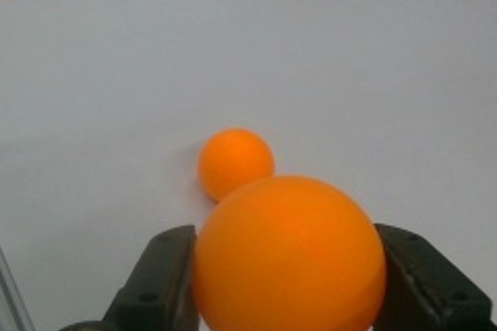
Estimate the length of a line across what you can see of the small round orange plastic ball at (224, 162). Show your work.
Real size: about 3.7 cm
Endpoints: (199, 175), (266, 143)
Size in pixels = sqrt((266 - 199)^2 + (175 - 143)^2) = 74 px
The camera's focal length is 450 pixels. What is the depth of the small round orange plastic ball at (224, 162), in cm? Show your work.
Depth = focal length * real size / size in pixels = 450 * 3.7 / 74 = 22.5 cm
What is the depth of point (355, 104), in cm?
32.1
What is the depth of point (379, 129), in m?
0.312
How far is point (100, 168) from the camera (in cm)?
23.8
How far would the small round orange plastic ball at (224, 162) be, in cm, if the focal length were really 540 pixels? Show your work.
Depth = focal length * real size / size in pixels = 540 * 3.7 / 74 = 27.0 cm
